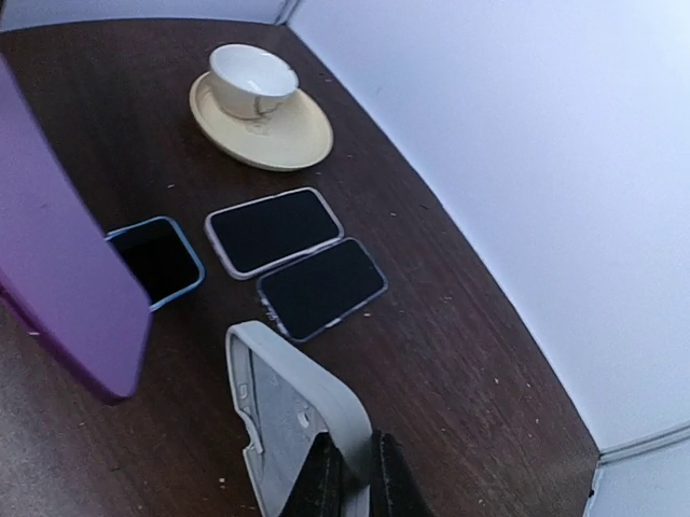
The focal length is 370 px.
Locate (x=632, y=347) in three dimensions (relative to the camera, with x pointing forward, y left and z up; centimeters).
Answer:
(48.5, -48.6, -15.8)

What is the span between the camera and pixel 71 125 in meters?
0.300

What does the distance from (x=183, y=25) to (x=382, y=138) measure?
0.409 m

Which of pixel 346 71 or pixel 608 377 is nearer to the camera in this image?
pixel 608 377

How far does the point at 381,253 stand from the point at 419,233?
0.332 feet

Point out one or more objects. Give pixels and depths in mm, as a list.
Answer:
- purple flat phone [53, 269]: 92 mm

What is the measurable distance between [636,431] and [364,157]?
2.407 ft

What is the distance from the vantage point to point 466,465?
360 mm

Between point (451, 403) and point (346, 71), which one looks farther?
point (346, 71)

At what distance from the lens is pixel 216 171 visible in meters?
0.383

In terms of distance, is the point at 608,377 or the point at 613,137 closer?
the point at 613,137

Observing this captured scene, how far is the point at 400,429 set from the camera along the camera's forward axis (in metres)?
0.343

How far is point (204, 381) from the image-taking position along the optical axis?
0.267 meters

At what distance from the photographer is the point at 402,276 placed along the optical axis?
462 millimetres

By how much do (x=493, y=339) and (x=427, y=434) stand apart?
20.7cm

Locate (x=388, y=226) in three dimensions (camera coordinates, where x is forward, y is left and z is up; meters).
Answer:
(0.499, -0.053, 0.040)

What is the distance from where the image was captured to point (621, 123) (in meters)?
0.411

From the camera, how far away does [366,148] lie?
1.892 feet
